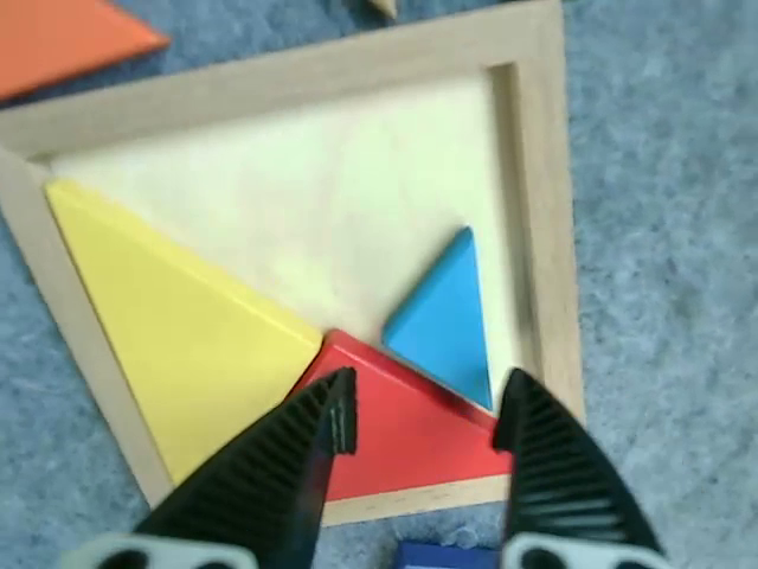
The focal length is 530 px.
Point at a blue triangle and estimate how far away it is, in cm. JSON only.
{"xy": [445, 321], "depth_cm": 12.7}
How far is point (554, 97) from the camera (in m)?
0.107
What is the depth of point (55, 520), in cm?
15.9
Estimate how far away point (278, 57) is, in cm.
10.5
